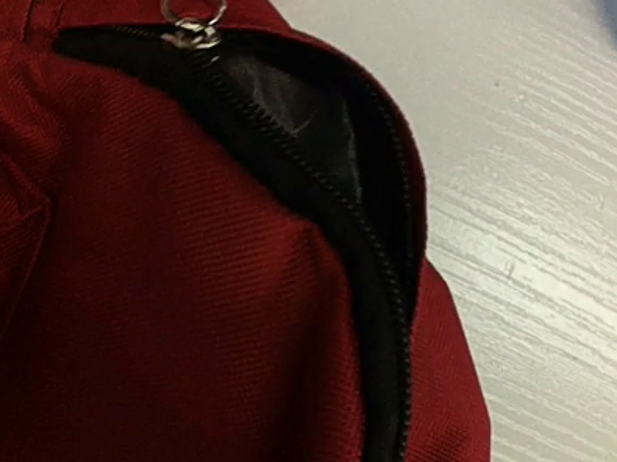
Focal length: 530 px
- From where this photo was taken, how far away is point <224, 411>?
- Roughly 10.5 cm
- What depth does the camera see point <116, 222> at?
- Roughly 11.3 cm
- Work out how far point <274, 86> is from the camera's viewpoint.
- Roughly 10.7 cm
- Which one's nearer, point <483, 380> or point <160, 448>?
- Point <160, 448>
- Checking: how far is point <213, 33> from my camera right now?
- Roughly 10.2 cm
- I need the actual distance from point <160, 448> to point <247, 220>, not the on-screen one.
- Roughly 5.7 cm
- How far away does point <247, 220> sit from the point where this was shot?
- Roughly 10.1 cm
